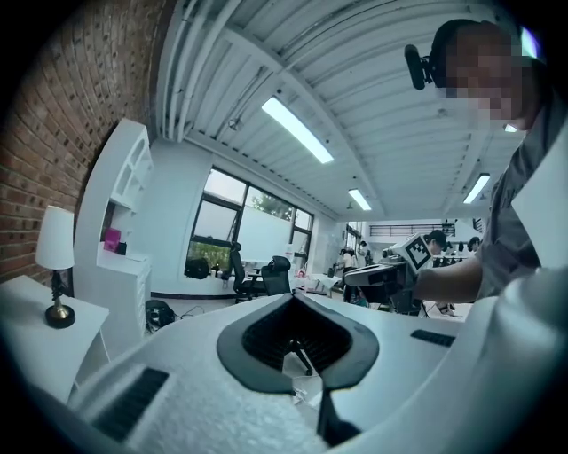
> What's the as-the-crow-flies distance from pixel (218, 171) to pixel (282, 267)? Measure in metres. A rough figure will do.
2.44 m
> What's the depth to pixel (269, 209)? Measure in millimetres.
It's about 3484 mm away.
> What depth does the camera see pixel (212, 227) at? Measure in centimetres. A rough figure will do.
Looks like 252 cm.
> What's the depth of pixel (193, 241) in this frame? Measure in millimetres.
It's roughly 2212 mm from the lens.
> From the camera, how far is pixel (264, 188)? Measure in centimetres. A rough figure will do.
Around 328 cm.
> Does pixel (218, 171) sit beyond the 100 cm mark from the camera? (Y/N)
Y.
